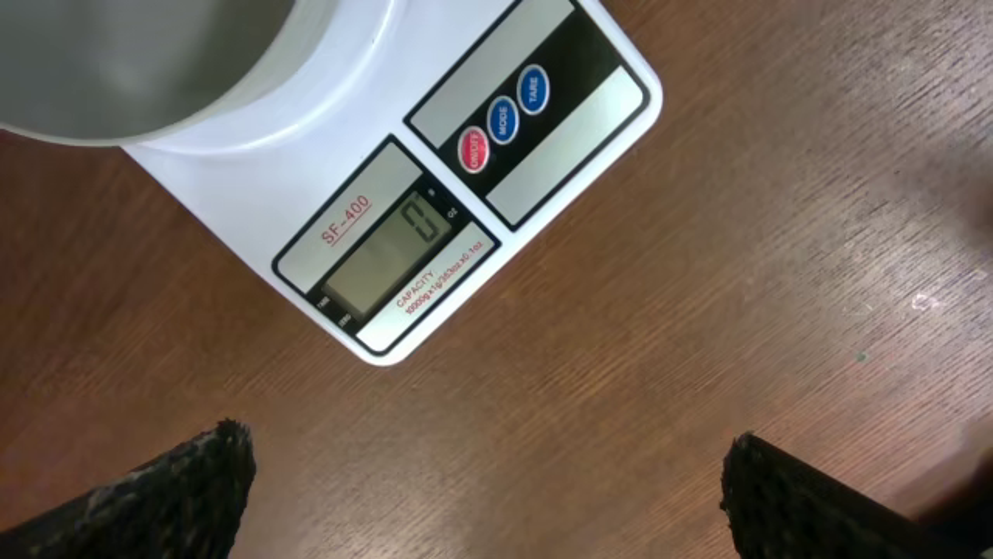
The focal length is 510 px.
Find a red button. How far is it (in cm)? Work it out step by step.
Pixel: (474, 145)
Endpoints: (474, 126), (474, 173)
Span in pixels = 173 - 126 = 47 px
Physical span ≈ 1.6 cm
Distance from the camera = focal length * physical span / span in pixels = 510 * 1.6 / 47 = 17.4 cm
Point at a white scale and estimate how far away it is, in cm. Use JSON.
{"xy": [377, 180], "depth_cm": 17.9}
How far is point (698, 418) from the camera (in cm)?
22.0
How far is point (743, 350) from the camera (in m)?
0.212
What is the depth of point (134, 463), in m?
0.235
